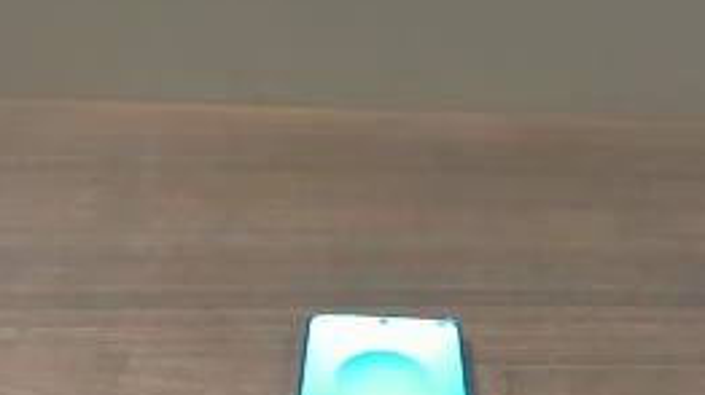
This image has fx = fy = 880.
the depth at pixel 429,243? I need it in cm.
47.6cm
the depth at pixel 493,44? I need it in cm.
60.9cm
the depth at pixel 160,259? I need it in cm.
44.7cm
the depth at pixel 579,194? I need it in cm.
53.0cm
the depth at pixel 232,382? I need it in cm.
36.7cm
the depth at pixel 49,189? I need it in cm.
50.8cm
